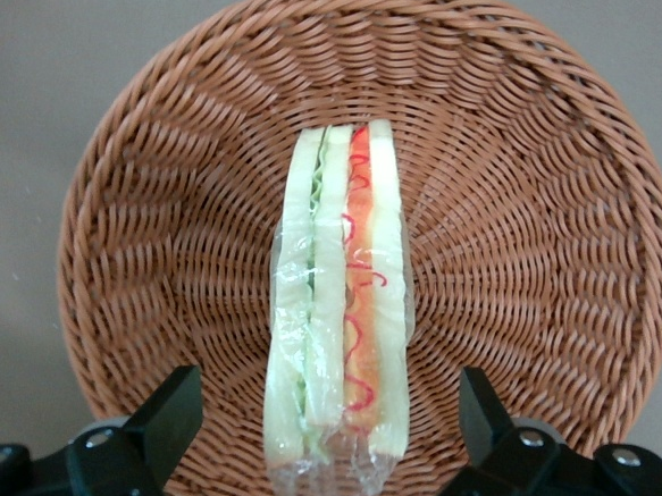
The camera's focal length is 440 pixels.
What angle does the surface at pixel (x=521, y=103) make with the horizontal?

about 63°

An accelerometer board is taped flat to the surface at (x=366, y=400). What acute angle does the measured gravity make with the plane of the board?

about 52°

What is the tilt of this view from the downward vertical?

about 12°

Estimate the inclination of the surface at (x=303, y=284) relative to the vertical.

about 45°

